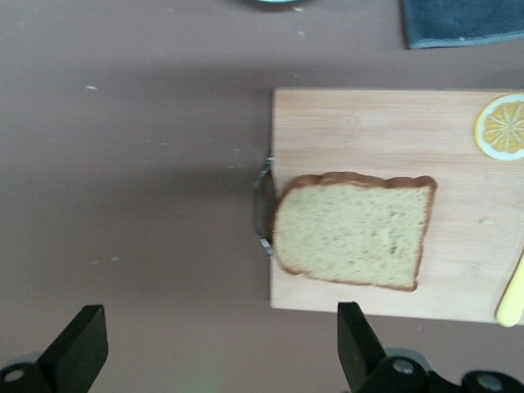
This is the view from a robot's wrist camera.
The physical width of the slice at (346,227) comes out to 14.0cm.
The z-distance from the camera to the slice at (346,227) is 37.5cm.
